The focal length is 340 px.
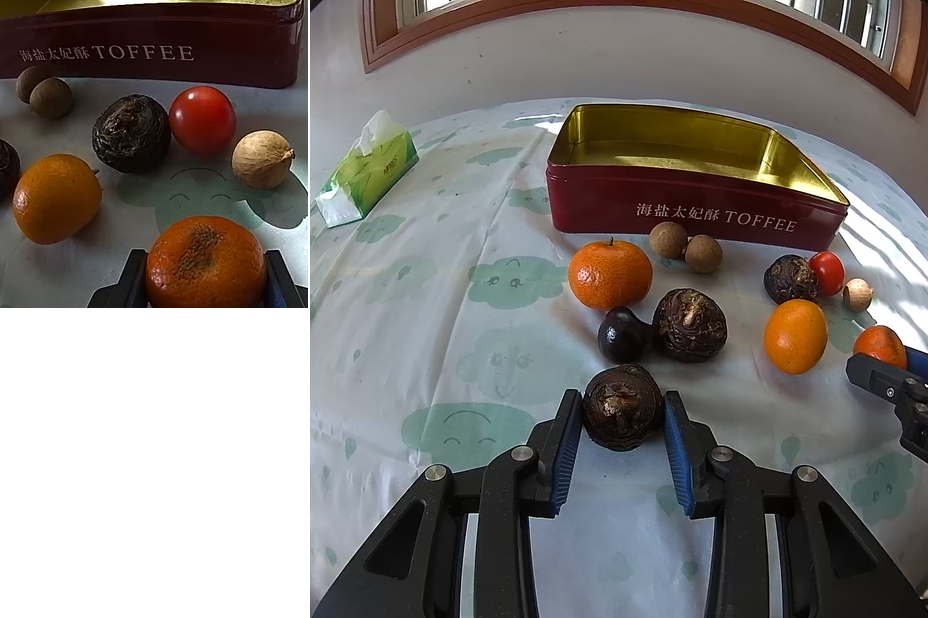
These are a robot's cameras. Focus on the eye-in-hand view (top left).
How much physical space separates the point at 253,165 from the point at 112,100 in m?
0.099

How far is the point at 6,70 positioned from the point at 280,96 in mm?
191

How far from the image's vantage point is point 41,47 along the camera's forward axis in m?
0.200

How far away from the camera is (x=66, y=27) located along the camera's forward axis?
0.591 ft

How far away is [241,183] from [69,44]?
12.8 cm

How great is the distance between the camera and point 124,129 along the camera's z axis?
147mm

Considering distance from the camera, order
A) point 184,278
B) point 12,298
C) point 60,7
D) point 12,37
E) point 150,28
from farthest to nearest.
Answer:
point 60,7 → point 12,37 → point 150,28 → point 12,298 → point 184,278

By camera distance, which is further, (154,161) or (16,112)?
(16,112)

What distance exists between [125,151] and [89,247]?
4.5cm

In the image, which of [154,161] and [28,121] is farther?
[28,121]

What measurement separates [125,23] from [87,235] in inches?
4.20

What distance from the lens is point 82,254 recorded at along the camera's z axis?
0.141 meters

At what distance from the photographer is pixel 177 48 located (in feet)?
0.562

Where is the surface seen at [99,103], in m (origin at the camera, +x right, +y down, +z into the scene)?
(-0.033, -0.030, 0.196)

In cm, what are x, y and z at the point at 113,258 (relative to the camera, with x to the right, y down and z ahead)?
(-1.8, 4.3, 13.7)

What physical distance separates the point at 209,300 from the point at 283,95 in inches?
4.77

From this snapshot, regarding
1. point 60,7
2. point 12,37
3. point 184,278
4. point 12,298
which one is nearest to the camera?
point 184,278

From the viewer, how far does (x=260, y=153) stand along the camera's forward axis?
12.7 centimetres

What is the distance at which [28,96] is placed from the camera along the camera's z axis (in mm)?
198

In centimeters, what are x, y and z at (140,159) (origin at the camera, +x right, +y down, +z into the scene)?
(-0.6, 0.3, 14.9)

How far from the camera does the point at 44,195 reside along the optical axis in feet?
0.413

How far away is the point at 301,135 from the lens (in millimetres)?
152

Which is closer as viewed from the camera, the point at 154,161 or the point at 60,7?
the point at 154,161
